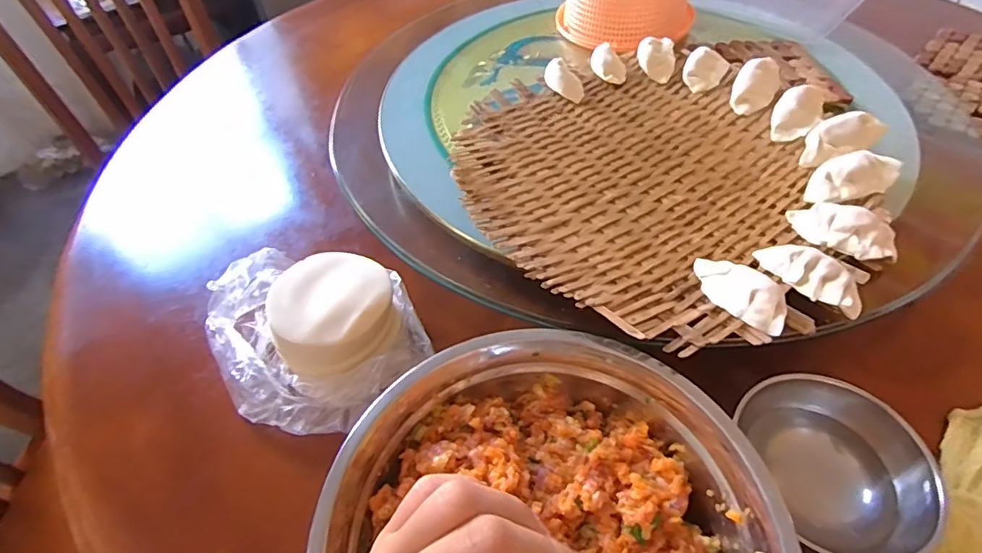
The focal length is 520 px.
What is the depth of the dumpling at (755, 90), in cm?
52.5
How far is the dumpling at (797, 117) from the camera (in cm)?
49.5
